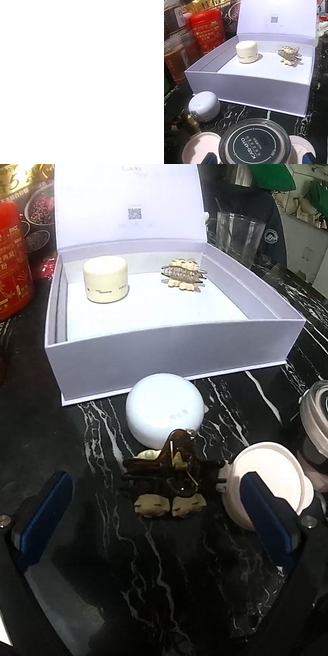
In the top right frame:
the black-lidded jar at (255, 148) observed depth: 10.9 centimeters.
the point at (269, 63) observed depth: 34.1 centimeters.
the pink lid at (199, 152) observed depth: 14.9 centimeters.
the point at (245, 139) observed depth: 11.9 centimeters.
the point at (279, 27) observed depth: 35.6 centimeters.
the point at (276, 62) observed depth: 34.0 centimeters.
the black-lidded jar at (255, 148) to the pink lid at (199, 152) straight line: 8.3 centimeters.
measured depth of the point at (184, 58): 32.3 centimeters.
